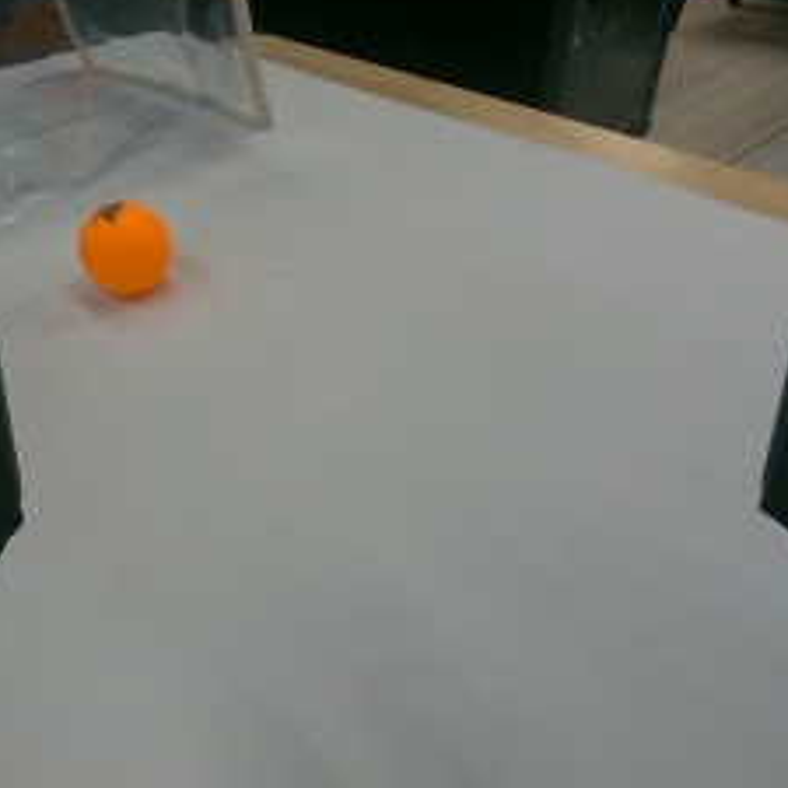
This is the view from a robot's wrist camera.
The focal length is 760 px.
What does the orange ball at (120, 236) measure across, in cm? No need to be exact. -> 4
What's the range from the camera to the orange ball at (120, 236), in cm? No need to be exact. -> 32
